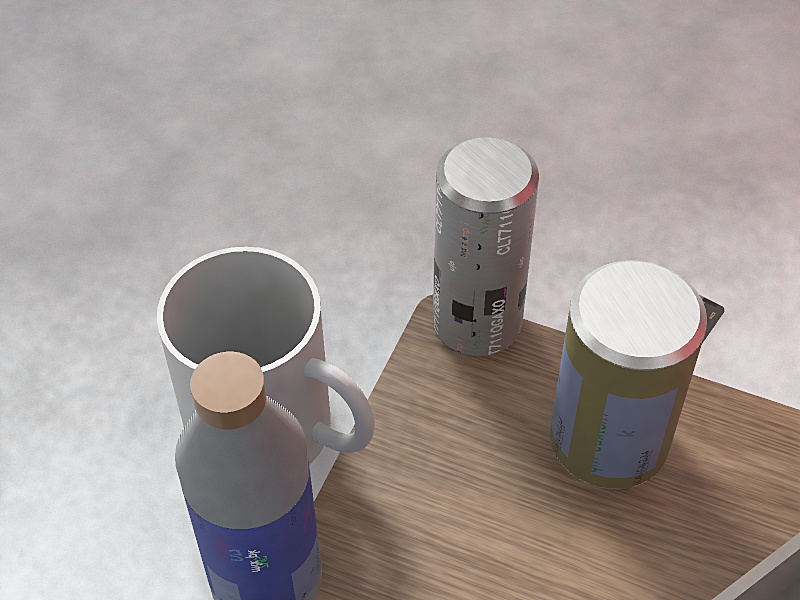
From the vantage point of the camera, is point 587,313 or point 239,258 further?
point 239,258

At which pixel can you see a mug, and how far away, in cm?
[263,327], 72.1 cm

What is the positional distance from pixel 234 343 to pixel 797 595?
0.329 metres

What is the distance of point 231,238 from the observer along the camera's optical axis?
81.3cm

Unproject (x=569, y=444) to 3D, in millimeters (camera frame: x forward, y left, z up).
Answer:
(686, -90, -77)

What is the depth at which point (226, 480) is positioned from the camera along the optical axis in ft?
1.797

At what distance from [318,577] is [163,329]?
0.148 meters

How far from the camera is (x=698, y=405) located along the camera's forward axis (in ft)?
2.410

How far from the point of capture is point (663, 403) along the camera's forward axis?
2.085ft

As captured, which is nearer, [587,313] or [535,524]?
[587,313]

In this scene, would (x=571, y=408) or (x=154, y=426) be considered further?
(x=154, y=426)

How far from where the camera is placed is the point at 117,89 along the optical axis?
896 millimetres

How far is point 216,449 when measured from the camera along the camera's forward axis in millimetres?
541

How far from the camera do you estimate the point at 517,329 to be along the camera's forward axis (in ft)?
2.461

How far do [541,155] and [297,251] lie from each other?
177 mm

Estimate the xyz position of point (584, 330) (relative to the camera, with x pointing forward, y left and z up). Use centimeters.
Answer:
(61.7, -8.8, -1.5)

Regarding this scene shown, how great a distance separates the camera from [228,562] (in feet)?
1.961

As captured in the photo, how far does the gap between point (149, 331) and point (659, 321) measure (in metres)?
0.312
